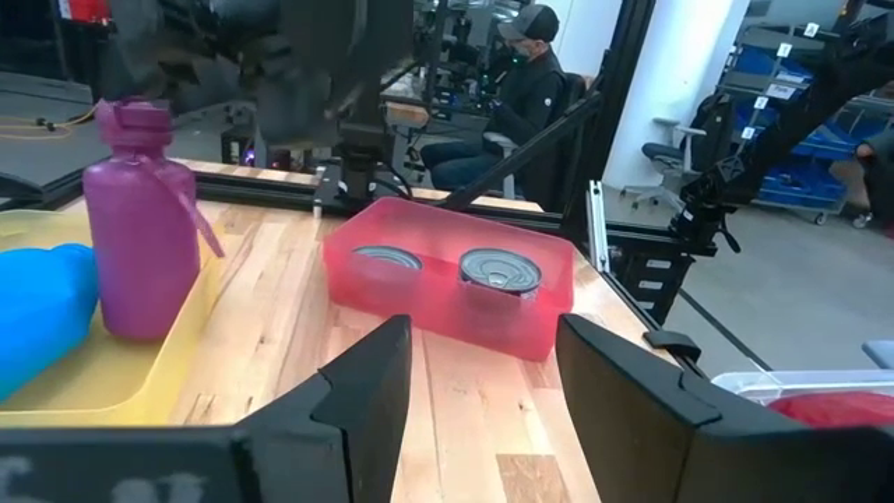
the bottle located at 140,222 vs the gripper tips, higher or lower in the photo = higher
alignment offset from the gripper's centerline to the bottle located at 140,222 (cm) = left by 23.0, then down by 3.1
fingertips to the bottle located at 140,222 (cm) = 31.2
